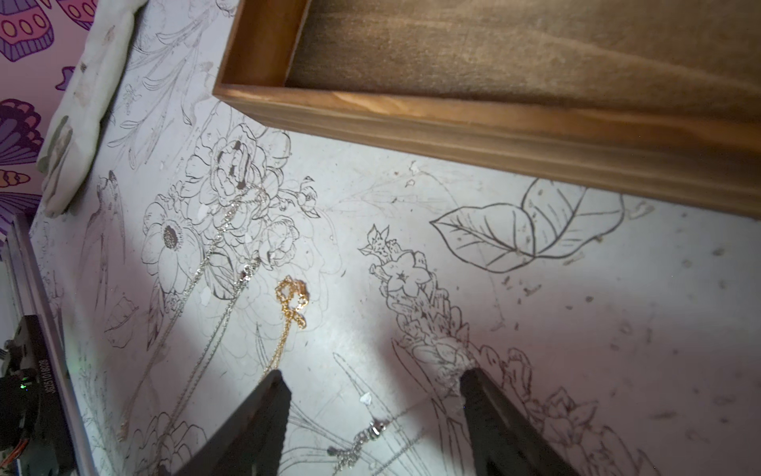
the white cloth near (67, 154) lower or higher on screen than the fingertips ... Higher.
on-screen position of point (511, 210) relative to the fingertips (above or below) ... Above.
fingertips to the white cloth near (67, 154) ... 348 mm left / 28 mm up / 240 mm forward.
